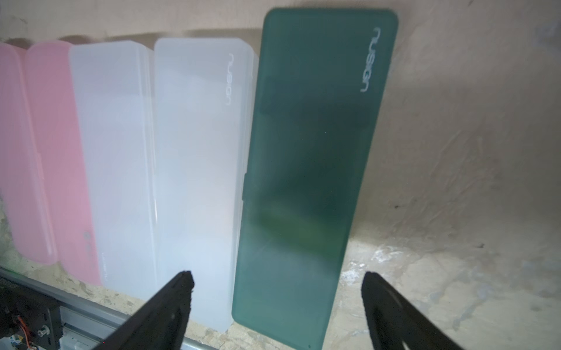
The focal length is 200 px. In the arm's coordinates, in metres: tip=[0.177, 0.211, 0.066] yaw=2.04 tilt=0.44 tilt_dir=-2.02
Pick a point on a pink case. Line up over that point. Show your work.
Pink case: pixel (47, 63)
Going straight down, the gripper lands at: (294, 246)
Error right in the picture ≈ -0.237 m
Error up in the picture ≈ 0.135 m
Picture right, in the arm's axes = (cos(yaw), sin(yaw)) = (cos(2.04), sin(2.04)) = (-0.452, 0.892)
Picture up, in the arm's axes = (-sin(yaw), cos(yaw)) = (-0.892, -0.452)
Move = error right × picture right + error up × picture up = -0.237 × (-0.452, 0.892) + 0.135 × (-0.892, -0.452) = (-0.013, -0.272) m
Target = tip + move = (0.177, 0.211) + (-0.013, -0.272) = (0.164, -0.061) m
Distance to move = √((-0.013)² + (-0.272)²) = 0.272 m
Lined up before moving (within 0.02 m)? 0.272 ≥ 0.02, so no
